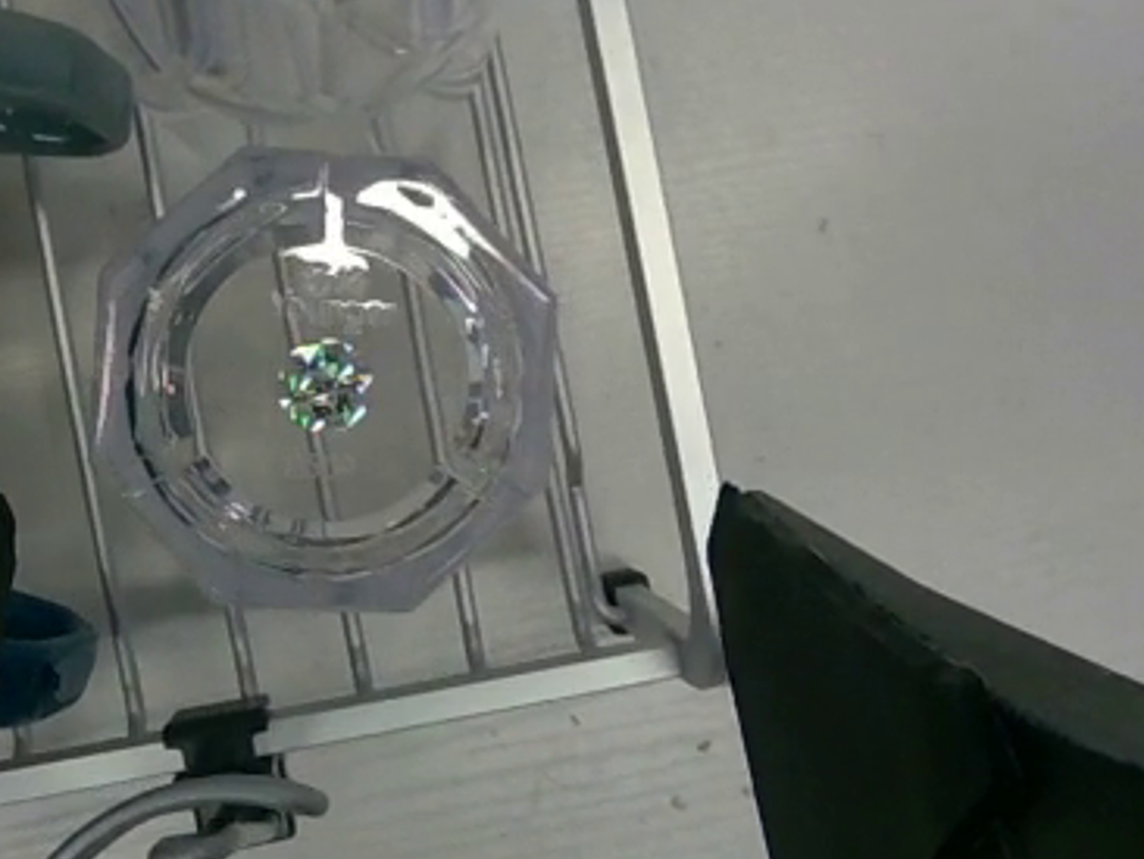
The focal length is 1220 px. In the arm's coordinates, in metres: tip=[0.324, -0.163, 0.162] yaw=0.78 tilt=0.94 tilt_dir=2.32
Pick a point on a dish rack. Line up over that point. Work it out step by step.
Dish rack: pixel (589, 601)
Spot straight below the gripper: (348, 576)
Error right in the image ≈ 0.059 m
Error up in the image ≈ -0.014 m
Image right, in the arm's axes = (cos(yaw), sin(yaw)) = (cos(0.78), sin(0.78)) = (0.711, 0.703)
Image up, in the arm's axes = (-sin(yaw), cos(yaw)) = (-0.703, 0.711)
Move = error right * image right + error up * image up = 0.059 * (0.711, 0.703) + (-0.014) * (-0.703, 0.711) = (0.052, 0.032) m
Target = tip + move = (0.324, -0.163) + (0.052, 0.032) = (0.376, -0.131) m
Distance to move = sqrt(0.052^2 + 0.032^2) = 0.061 m
Lined up before the move (within 0.02 m)? 0.061 >= 0.02, so no
